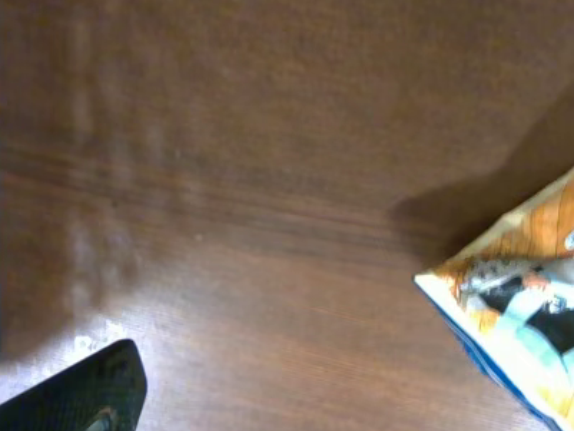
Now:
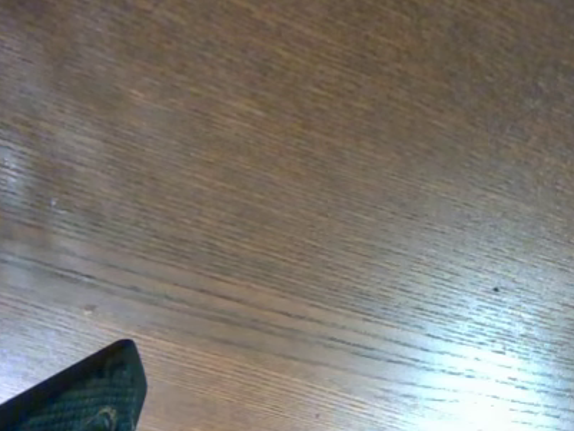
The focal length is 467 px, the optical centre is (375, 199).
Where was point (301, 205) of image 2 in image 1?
[336, 130]
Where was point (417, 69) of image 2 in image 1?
[398, 19]
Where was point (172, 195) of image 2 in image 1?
[251, 136]
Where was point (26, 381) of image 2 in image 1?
[162, 303]
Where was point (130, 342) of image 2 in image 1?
on the gripper
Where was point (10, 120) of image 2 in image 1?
[153, 102]
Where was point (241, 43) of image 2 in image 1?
[286, 25]
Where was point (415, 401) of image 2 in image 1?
hidden
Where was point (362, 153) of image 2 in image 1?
[372, 84]
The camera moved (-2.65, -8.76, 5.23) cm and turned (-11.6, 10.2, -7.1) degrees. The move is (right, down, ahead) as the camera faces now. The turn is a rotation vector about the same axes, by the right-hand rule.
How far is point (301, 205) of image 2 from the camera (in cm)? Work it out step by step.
In image 1: (336, 130)
Lens distortion: small
Without the rotation = (336, 130) rotated by (11.6, -10.2, 7.1) degrees = (261, 15)
Disparity in y = 15 - 205 = -190 px
Pixels from centre = 15 - 199 = -184 px
Depth = (focal length * move down - pixels from centre * move ahead) / disparity = (467 * (-8.76) - (-184) * 5.23) / (-190) = (-4090.92 - (-962.32)) / (-190) = -3128.6 / (-190) = 16.5 cm
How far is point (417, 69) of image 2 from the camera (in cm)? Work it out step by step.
In image 1: (398, 19)
Lens distortion: small
Without the rotation = (398, 19) rotated by (11.6, -10.2, 7.1) degrees = (343, -102)
Disparity in y = -102 - 69 = -171 px
Pixels from centre = -102 - 199 = -301 px
Depth = (focal length * move down - pixels from centre * move ahead) / disparity = (467 * (-8.76) - (-301) * 5.23) / (-171) = (-4090.92 - (-1574.23)) / (-171) = -2516.69 / (-171) = 14.7 cm
